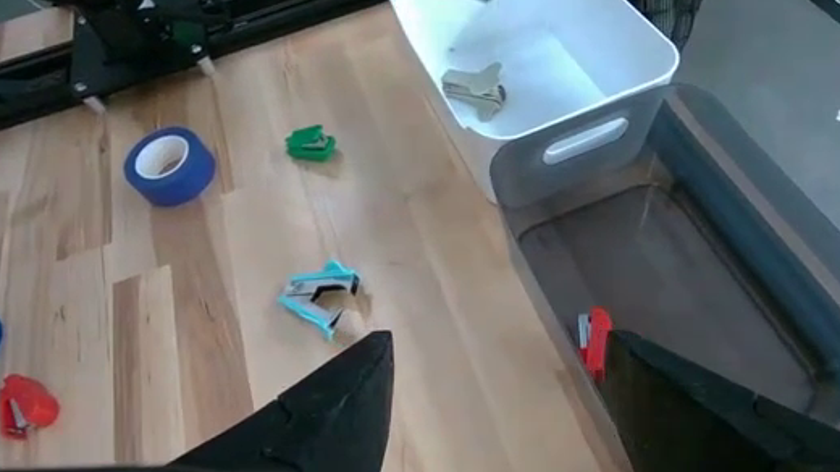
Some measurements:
Along the tool's pointing axis, how far past the tip is the white bin seen at 553,67 in millimeters? Tell me briefly.
Approximately 368 millimetres.
How far must the fingertips go to be at the silvery staple remover seen at 474,88 in millimeters? Tell me briefly.
Roughly 332 millimetres.
left/right + up/down from the gripper's centerline to the white bin seen at 553,67
(in millimeters) Tell me briefly.
Roughly 70 millimetres right and 55 millimetres up.
